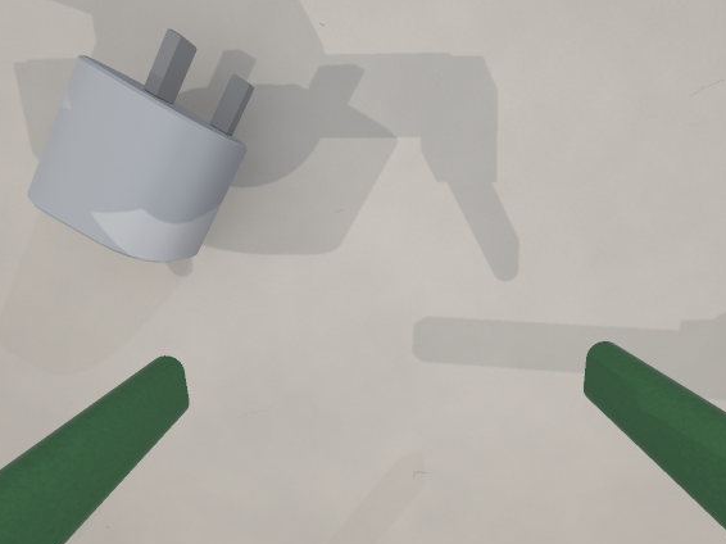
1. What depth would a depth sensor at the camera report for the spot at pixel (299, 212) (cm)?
14.0 cm.
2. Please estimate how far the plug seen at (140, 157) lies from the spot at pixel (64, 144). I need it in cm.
2.1 cm.
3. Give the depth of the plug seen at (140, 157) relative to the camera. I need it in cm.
10.3 cm.
